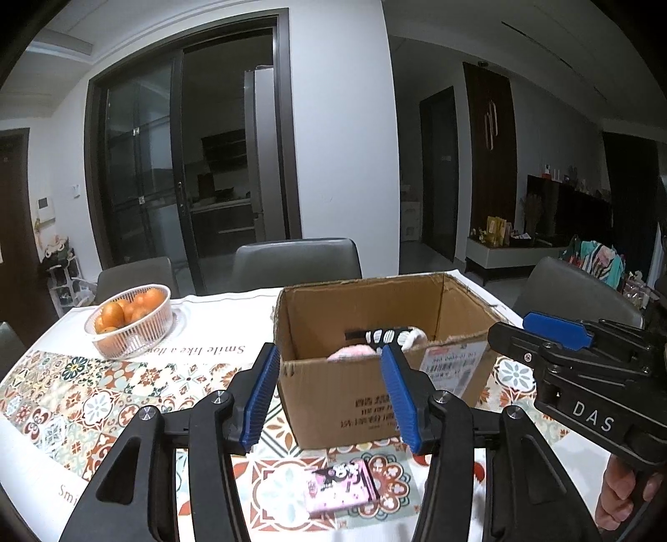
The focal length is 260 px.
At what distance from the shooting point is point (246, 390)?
0.085 m

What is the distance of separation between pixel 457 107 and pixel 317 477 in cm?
304.7

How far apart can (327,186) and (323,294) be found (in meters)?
1.160

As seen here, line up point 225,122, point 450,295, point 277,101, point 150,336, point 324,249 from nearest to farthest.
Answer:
point 450,295, point 150,336, point 324,249, point 277,101, point 225,122

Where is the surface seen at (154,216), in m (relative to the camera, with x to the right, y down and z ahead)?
(-1.191, -0.456, 1.391)

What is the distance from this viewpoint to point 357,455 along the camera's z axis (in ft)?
0.820

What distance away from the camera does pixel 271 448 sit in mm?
261

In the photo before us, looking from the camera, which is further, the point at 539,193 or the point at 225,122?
the point at 225,122

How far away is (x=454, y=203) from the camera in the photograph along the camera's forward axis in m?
2.588

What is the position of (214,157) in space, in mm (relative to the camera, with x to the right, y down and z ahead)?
(-1598, -1740, 2983)

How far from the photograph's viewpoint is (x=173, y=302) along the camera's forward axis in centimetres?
64.2

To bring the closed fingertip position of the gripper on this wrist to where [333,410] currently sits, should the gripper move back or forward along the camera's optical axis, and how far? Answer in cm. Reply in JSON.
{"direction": "forward", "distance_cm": 9.2}

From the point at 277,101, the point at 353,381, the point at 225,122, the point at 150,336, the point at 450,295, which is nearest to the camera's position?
the point at 353,381

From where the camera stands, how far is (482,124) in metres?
1.844

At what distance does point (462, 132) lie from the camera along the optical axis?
6.807ft

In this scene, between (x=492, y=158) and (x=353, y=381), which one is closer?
(x=353, y=381)

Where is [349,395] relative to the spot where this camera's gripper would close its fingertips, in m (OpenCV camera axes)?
(0.017, 0.067, 0.086)

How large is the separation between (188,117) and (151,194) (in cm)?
230.0

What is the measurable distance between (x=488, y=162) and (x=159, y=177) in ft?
9.347

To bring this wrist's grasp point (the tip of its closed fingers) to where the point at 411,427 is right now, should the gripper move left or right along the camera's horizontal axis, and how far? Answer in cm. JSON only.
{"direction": "right", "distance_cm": 2.6}

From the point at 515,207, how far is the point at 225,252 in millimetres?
3680

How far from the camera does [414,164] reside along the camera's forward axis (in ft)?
10.878

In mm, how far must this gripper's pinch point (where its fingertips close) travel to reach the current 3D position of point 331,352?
249

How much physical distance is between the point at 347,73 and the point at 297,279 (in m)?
1.242

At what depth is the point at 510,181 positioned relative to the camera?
2107 mm

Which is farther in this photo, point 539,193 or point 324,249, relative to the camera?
point 539,193

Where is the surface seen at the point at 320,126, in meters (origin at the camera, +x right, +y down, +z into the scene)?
(-0.055, -0.852, 1.209)
